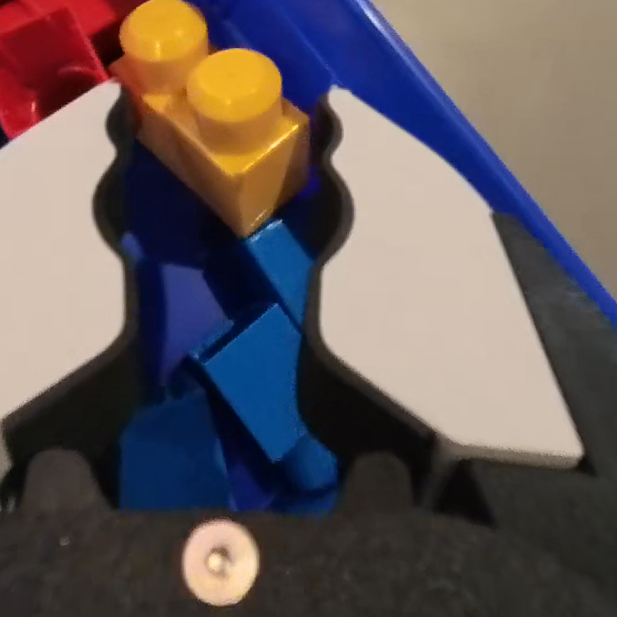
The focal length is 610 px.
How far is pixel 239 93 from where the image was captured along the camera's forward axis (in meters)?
0.155

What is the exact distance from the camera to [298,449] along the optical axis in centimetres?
21.5

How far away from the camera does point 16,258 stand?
79mm

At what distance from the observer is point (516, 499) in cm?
6.8

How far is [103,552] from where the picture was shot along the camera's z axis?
5.5cm

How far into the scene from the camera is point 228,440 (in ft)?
0.768

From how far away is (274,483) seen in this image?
0.788 ft
